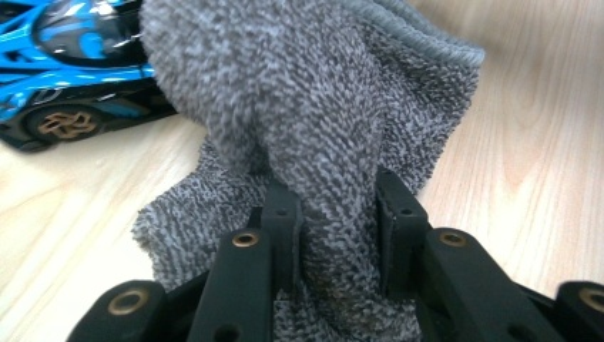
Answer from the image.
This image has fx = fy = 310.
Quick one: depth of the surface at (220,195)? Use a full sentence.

Measured from the camera, the surface at (220,195) is 9.5 centimeters away.

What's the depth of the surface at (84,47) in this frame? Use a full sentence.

The distance from the camera to the surface at (84,47) is 11.0 centimeters.

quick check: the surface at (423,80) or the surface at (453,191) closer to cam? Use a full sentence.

For the surface at (423,80) versus the surface at (453,191), closer to the camera is the surface at (423,80).

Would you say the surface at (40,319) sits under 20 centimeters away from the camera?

Yes.

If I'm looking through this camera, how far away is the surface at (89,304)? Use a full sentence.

The surface at (89,304) sits 10.1 centimeters from the camera.

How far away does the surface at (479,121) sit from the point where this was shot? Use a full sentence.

The scene depth at the surface at (479,121) is 15.8 centimeters.

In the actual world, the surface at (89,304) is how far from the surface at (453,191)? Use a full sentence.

From the surface at (89,304) to the surface at (453,191) it is 14.9 centimeters.

